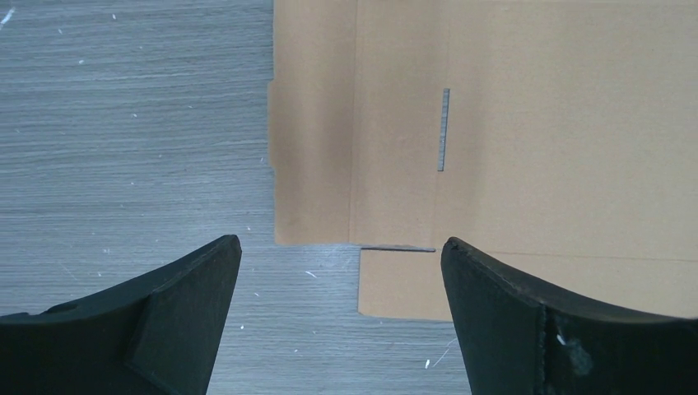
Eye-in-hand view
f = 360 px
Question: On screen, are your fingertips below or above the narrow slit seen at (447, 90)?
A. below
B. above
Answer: A

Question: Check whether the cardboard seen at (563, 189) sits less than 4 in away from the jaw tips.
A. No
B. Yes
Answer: A

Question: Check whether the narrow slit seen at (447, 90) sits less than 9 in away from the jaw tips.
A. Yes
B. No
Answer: A

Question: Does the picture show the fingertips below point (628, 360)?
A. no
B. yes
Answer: A

